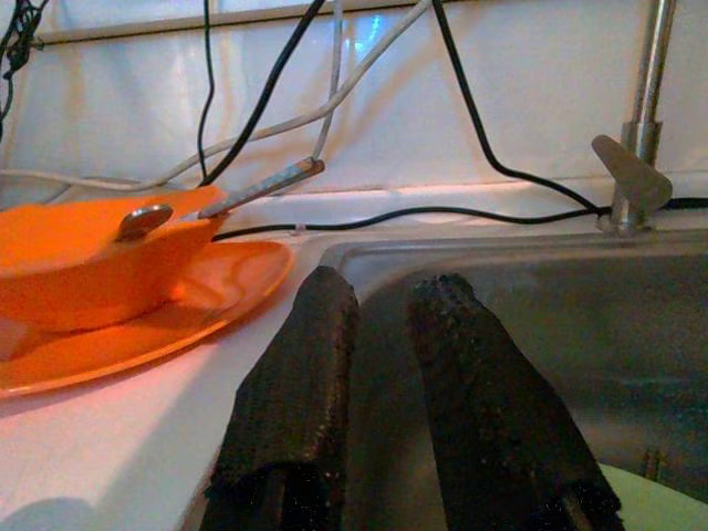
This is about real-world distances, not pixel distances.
<question>Please determine how far apart the spot at <358, 135> and the spot at <622, 445> are. Answer in a sentence.</question>
<answer>It comes to 349mm.</answer>
<question>For my depth test, please say which of the spot at <81, 397> and the spot at <471, 50> is the farther object. Answer in a sentence.</question>
<answer>I'd go with the spot at <471, 50>.</answer>
<question>The spot at <616, 76> is how far from the camera? Tell me briefly.</question>
<answer>378mm or so.</answer>
<question>Tell me the distance from the viewpoint to the spot at <622, 445>. Tell me briefly.</question>
<answer>Close to 355mm.</answer>
<question>Work out how far the spot at <201, 425> is from the spot at <81, 397>. Answer in a sentence.</question>
<answer>They're about 66mm apart.</answer>
